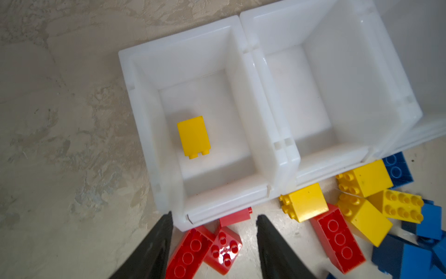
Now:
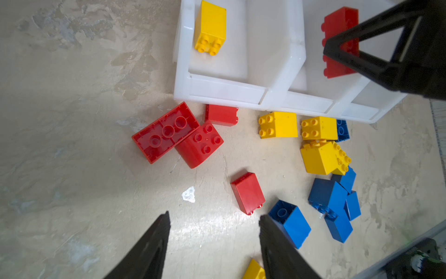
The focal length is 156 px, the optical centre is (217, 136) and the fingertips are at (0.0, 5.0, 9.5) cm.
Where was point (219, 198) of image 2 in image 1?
out of view
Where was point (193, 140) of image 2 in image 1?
[212, 255]
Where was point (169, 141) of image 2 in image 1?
[192, 267]
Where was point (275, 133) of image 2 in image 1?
[296, 217]
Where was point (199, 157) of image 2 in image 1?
[223, 268]
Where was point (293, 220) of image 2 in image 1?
out of view
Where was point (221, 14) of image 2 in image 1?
[199, 122]
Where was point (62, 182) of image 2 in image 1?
out of view
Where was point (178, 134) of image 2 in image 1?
[197, 258]
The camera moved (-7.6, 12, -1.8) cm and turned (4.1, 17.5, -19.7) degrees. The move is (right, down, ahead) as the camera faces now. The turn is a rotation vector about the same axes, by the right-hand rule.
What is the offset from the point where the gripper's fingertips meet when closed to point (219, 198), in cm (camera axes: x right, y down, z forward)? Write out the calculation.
Same point in image 1: out of view, so can't triangulate
Estimated depth ≈ 19.6 cm
Right of the camera ≈ 0.3 cm
Down from the camera ≈ 7.3 cm
Offset = (right, down, depth) − fingertips = (0.3, 7.3, 19.6) − (0.0, 5.0, 9.5) = (0.3, 2.3, 10.1) cm
Is that point where the fingertips would close? no
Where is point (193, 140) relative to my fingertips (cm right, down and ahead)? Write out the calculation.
Same point in image 1: (212, 255)
Lens distortion: small
Corrected for the turn = (212, 255) rotated by (-4.1, -17.5, 19.7) degrees = (111, 269)
Shift in y = 269 − 140 = 129 px
Pixels from centre = 269 − 136 = 133 px
Depth = (focal length × move down − pixels from centre × move ahead) / shift = (156 × 12 − 133 × (-1.8)) / 129 = (1872 − (-239.4)) / 129 = 2111.4 / 129 = 16.4 cm
Right of the camera = (x − centre x) × depth / focal length = (193 − 217) × 16.4 / 156 = -2.5 cm
Down from the camera = (y − centre y) × depth / focal length = (140 − 136) × 16.4 / 156 = 0.4 cm
Offset = (right, down, depth) − fingertips = (-2.5, 0.4, 16.4) − (0.0, 5.0, 9.5) = (-2.5, -4.6, 6.9) cm
Is that point where the fingertips would close? no
